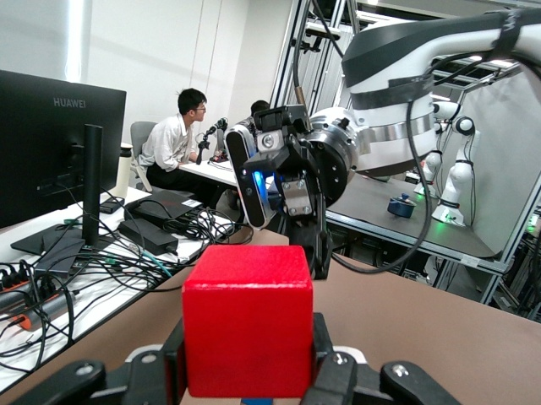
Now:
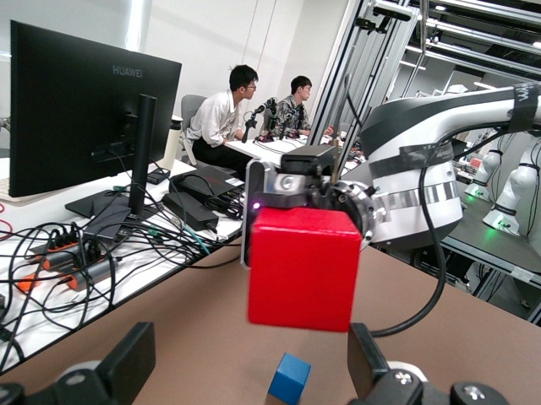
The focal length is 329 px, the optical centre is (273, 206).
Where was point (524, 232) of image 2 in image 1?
[468, 222]
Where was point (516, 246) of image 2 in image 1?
[463, 236]
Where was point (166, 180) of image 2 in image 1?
[121, 209]
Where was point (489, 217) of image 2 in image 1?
[436, 212]
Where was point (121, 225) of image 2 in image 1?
[75, 258]
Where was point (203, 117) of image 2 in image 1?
[155, 143]
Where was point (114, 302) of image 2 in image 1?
[74, 337]
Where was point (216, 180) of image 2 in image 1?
[173, 204]
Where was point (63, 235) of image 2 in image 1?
[12, 275]
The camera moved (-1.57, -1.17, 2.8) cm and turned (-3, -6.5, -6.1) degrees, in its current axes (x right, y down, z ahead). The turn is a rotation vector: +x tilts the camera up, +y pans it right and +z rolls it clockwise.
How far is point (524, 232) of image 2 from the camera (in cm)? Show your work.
Match in image 1: (468, 222)
Lens distortion: small
With the camera's turn undone = (468, 222) rotated by (3, 6.5, 6.1) degrees = (519, 230)
Shift in x = 519 - 524 = -5 px, too small to triangulate
Estimated depth ≈ 227.9 cm
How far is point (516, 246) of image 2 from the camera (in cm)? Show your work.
Match in image 1: (463, 236)
Lens distortion: small
With the camera's turn undone = (463, 236) rotated by (3, 6.5, 6.1) degrees = (511, 244)
Shift in x = 511 - 516 = -5 px, too small to triangulate
Estimated depth ≈ 199.3 cm
